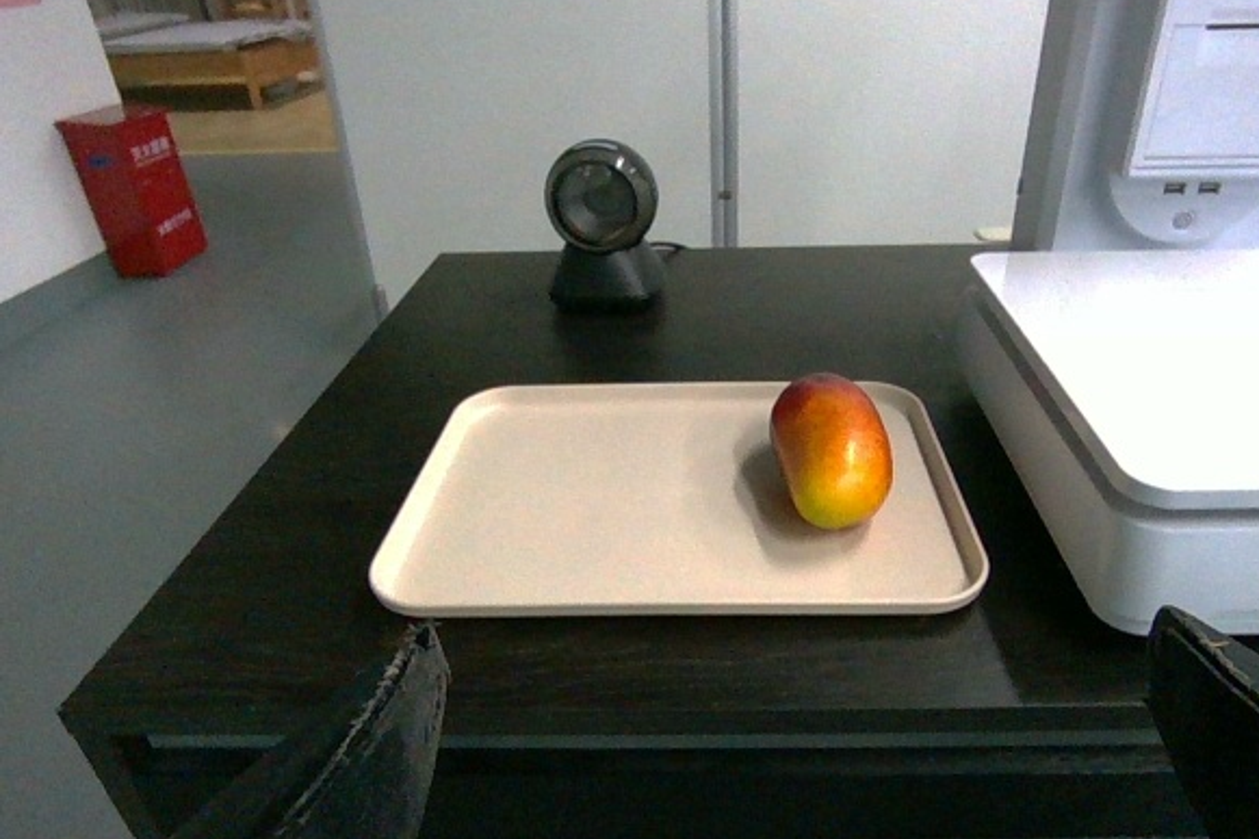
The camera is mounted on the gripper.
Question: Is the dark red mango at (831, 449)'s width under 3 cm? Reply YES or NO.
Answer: NO.

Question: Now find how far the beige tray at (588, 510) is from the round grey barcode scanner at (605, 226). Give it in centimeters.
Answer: 31.2

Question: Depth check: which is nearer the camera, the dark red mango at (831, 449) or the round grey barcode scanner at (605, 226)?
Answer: dark red mango

